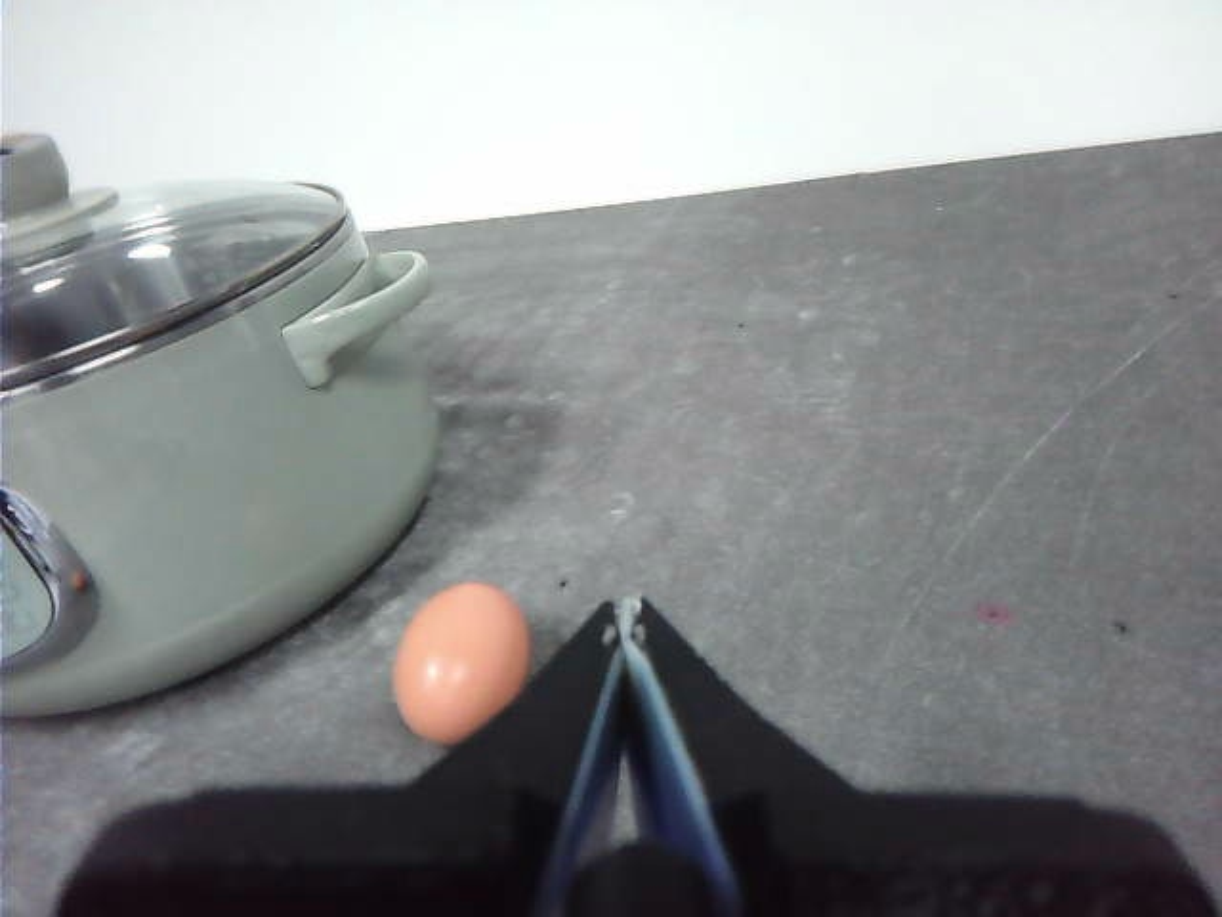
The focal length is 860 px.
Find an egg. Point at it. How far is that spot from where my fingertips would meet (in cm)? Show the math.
Where the fingertips would meet: pixel (625, 621), depth ~ 13.4 cm
Egg: pixel (464, 648), depth ~ 27.4 cm
Forward = object depth - fingertip depth = 27.4 - 13.4 = 14.0 cm
Right of the fingertips ~ -5.1 cm
Down from the fingertips ~ 3.5 cm
Straight-line distance = sqrt(forward**2 + right**2 + down**2) = sqrt(14.0**2 + (-5.1)**2 + 3.5**2) = 15.3 cm
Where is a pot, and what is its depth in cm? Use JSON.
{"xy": [222, 419], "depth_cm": 29.1}
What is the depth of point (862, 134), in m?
0.71
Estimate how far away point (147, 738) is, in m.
0.32
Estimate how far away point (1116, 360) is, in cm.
40.1
